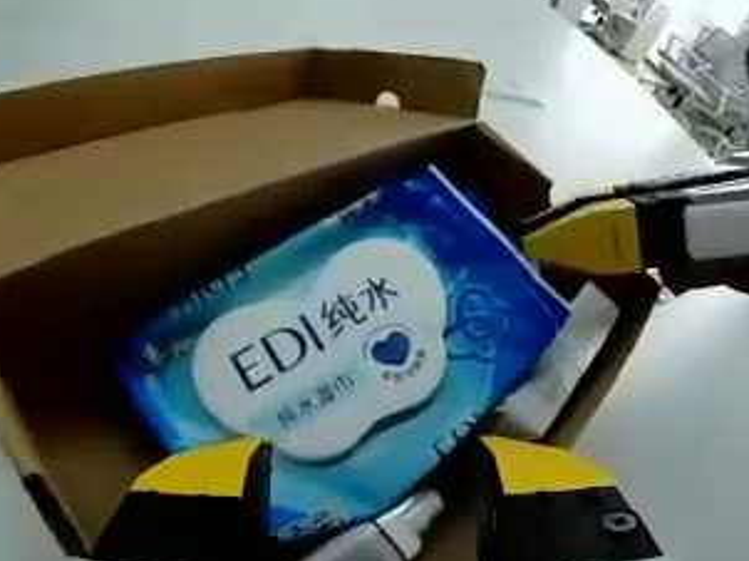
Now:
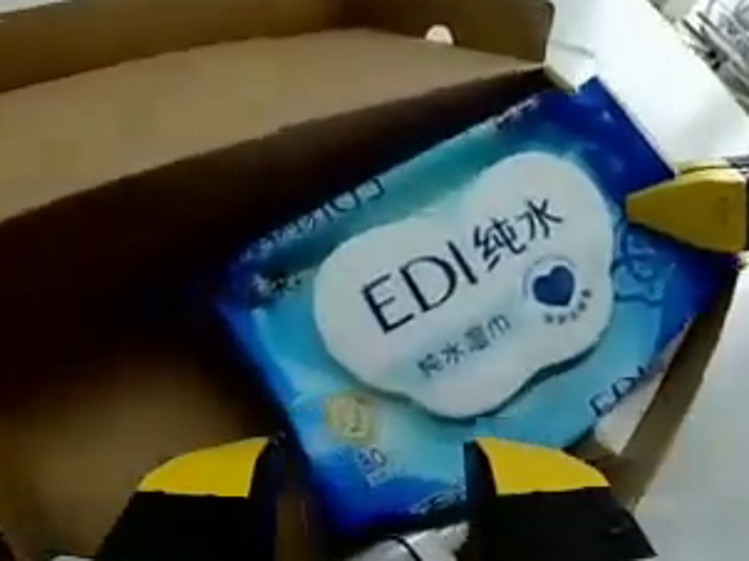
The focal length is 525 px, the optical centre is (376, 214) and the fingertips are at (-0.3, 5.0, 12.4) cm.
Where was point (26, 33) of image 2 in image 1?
[32, 108]
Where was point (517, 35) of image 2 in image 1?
[454, 96]
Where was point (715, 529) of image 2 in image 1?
[671, 526]
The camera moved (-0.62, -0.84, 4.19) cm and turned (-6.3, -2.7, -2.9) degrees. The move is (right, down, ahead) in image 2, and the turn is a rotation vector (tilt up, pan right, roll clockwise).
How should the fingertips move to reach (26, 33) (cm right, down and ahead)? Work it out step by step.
In image 1: (32, 108)
Lens distortion: too large to triangulate
Depth ≈ 20.1 cm
Right of the camera ≈ -17.0 cm
Down from the camera ≈ -8.7 cm
Offset = (right, down, depth) - fingertips = (-17.0, -8.7, 20.1) - (-0.3, 5.0, 12.4) = (-16.7, -13.7, 7.7) cm
Is that point where the fingertips would close? no
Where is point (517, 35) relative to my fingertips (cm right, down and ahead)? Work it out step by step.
In image 1: (454, 96)
Lens distortion: too large to triangulate
Depth ≈ 27.5 cm
Right of the camera ≈ 7.9 cm
Down from the camera ≈ -10.0 cm
Offset = (right, down, depth) - fingertips = (7.9, -10.0, 27.5) - (-0.3, 5.0, 12.4) = (8.2, -15.0, 15.1) cm
Is that point where the fingertips would close? no
